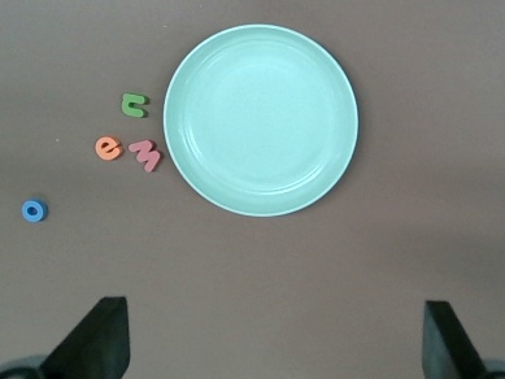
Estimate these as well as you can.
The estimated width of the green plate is 198 millimetres.
